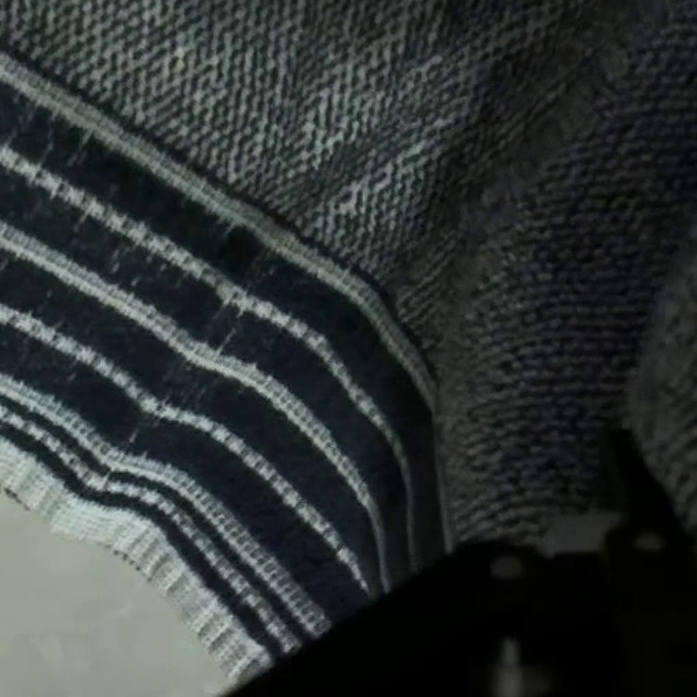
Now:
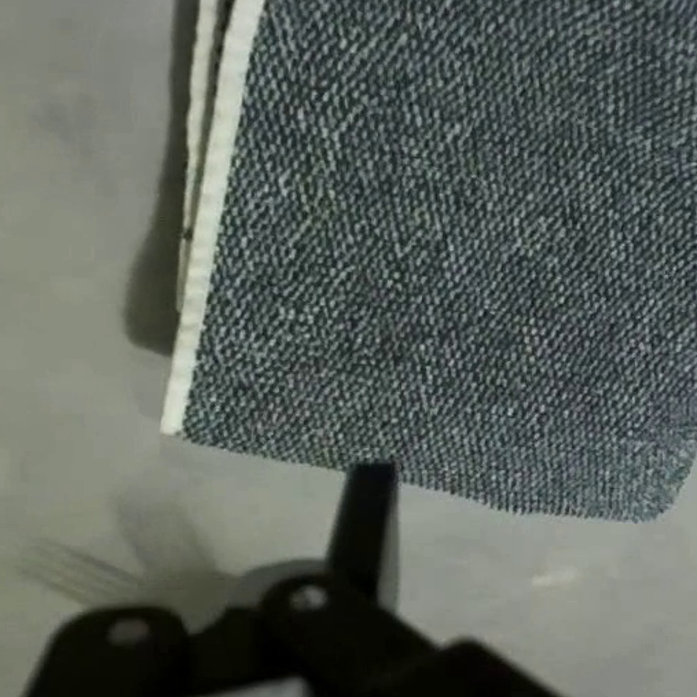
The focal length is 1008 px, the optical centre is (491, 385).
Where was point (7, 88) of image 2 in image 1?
out of view
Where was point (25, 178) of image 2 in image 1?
out of view
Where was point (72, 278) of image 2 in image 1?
out of view
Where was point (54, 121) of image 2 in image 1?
out of view
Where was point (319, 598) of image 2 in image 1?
on the gripper
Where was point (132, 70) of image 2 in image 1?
out of view
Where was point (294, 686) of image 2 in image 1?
on the gripper
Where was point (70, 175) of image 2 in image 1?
out of view
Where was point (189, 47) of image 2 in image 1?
out of view
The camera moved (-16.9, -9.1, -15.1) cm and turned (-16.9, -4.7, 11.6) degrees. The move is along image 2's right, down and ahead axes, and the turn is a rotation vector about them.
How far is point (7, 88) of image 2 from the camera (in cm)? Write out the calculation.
Match in image 1: out of view, so can't triangulate
Depth ≈ 30.7 cm
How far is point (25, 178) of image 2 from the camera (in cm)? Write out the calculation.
Match in image 1: out of view, so can't triangulate
Depth ≈ 32.6 cm
